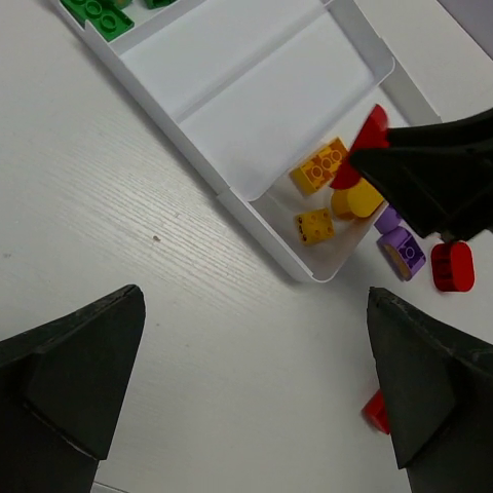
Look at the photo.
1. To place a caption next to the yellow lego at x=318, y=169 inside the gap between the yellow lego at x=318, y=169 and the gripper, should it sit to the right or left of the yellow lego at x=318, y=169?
Left
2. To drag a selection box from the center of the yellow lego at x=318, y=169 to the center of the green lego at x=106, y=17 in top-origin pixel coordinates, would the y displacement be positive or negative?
Negative
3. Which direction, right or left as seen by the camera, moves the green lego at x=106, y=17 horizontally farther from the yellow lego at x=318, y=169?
Left
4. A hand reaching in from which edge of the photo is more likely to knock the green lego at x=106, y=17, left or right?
Left
